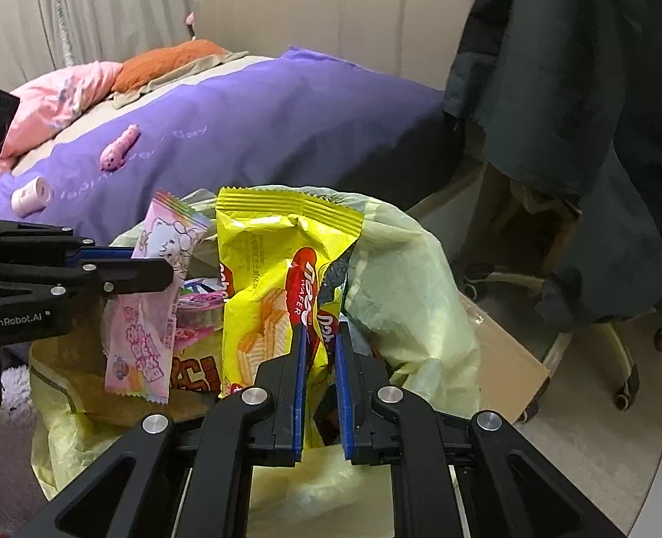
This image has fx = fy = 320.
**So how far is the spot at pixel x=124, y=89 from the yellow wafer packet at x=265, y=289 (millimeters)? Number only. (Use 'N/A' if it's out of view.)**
1046

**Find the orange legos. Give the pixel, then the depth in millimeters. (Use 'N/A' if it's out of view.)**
N/A

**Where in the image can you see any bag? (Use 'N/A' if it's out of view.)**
x=400, y=289

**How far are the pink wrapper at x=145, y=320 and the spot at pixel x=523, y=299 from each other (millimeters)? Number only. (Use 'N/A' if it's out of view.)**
877

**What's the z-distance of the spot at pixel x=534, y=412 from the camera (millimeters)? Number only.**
576

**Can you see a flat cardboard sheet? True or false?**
True.

